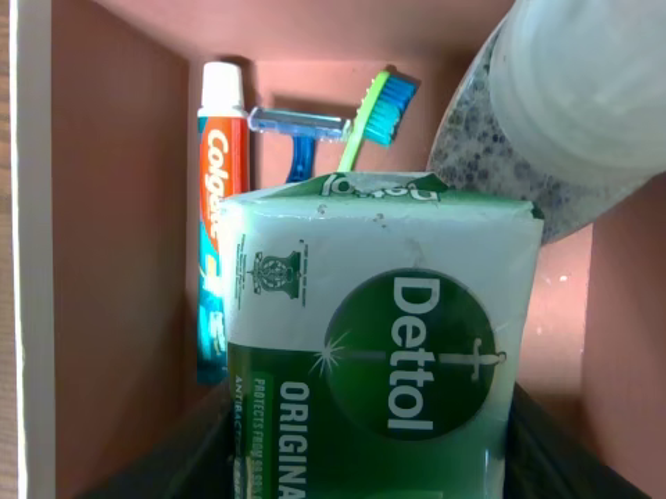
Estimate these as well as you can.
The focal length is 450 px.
Estimate the camera's range to pixel (204, 275). Reply in plain English.
It's roughly 0.209 m from the lens.
Depth reading at pixel (491, 470)? Reply in plain English.
I'd say 0.072 m.
Relative to the camera, is pixel (45, 54) farther off than pixel (371, 143)? Yes or no?
No.
Tell me how far into the scene pixel (168, 442) sits, measured from the camera. Reply in plain English.
About 0.066 m from the camera.
Using depth, how far is pixel (204, 275) from pixel (382, 168)? Reply in plain English.
I'd say 0.093 m.
